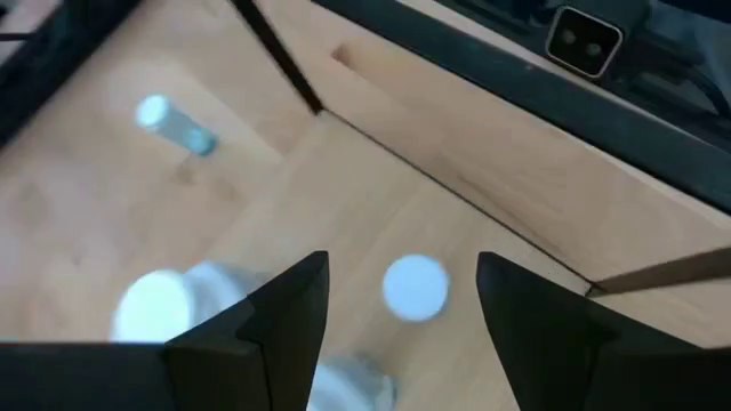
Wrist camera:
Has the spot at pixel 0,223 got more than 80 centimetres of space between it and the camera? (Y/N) N.
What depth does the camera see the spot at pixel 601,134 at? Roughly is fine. 8 centimetres or so.
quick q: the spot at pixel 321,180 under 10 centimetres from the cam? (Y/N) N.
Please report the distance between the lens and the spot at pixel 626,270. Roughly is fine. Close to 23 centimetres.
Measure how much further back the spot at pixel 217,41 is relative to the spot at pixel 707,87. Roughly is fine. It's 14 centimetres farther away.
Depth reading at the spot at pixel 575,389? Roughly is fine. It's roughly 6 centimetres from the lens.
